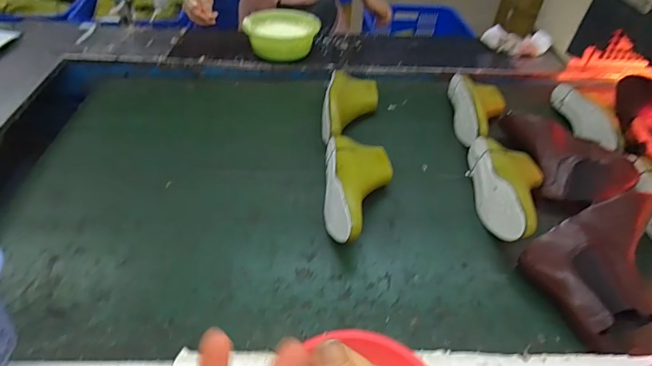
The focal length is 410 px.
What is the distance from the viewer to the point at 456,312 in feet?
1.92

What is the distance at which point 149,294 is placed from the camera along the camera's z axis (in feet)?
1.94

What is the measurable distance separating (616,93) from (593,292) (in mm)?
640

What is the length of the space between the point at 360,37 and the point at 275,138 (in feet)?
1.68

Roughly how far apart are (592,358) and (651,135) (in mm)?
529

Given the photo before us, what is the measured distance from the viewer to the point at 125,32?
45.79 inches

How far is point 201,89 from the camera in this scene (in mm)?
985

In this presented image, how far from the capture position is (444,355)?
511mm

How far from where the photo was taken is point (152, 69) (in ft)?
3.38

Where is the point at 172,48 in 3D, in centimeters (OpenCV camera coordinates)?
(-40.6, -35.6, 108.3)

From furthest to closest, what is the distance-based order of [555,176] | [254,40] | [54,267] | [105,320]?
[254,40], [555,176], [54,267], [105,320]

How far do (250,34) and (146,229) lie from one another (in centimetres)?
60.8

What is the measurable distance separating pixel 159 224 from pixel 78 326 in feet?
0.63

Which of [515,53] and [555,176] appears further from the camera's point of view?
[515,53]

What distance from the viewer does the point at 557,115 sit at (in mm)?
1013

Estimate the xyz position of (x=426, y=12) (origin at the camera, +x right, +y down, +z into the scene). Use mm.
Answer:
(458, -782, 1875)

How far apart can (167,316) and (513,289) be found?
19.86 inches

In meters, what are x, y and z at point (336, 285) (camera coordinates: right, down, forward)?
(0.015, 0.154, 0.611)

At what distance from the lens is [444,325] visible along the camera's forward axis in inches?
22.43

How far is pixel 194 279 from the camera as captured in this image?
24.14 inches

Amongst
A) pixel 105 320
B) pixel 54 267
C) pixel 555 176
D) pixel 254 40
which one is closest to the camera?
pixel 105 320

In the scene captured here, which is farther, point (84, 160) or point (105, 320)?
point (84, 160)
